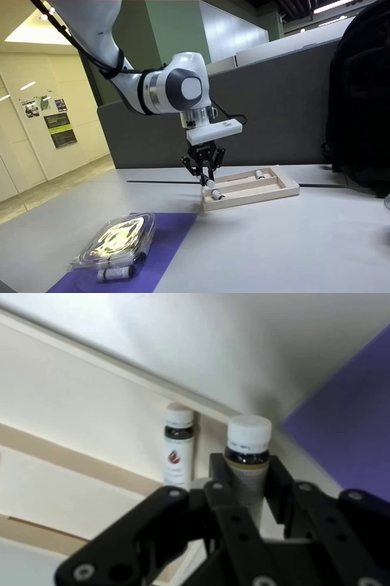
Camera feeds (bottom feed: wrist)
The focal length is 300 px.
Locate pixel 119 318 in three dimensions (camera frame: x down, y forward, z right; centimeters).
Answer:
(-8.6, 21.2, -5.4)

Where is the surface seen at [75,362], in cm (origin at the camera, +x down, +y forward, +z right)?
(-5.7, 22.0, -8.8)

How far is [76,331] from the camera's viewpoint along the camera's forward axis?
8.43 inches

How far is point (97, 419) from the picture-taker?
238 millimetres

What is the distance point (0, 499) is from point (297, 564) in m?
0.265

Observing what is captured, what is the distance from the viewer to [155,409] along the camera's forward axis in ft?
0.779

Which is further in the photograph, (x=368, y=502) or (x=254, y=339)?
(x=254, y=339)

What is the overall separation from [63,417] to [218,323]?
0.141 metres

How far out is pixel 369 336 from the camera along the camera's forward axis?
0.745 ft

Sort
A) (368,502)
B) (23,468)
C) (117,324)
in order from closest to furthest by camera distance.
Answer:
1. (368,502)
2. (117,324)
3. (23,468)

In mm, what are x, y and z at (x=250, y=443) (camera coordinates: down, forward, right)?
(2, 147, 28)

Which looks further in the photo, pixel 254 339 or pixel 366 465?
pixel 366 465

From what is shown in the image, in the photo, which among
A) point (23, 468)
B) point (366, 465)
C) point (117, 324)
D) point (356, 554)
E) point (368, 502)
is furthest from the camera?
point (366, 465)

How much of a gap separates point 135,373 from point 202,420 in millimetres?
65

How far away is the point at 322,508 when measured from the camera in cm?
10.6

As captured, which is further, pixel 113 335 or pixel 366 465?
pixel 366 465

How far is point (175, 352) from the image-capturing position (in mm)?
224

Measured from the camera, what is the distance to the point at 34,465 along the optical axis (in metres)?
0.248

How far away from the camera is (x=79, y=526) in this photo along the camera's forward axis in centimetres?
27.6

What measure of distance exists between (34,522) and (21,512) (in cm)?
1.5

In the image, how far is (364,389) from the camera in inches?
9.57

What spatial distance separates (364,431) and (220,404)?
128 millimetres

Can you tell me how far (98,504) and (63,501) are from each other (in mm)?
31
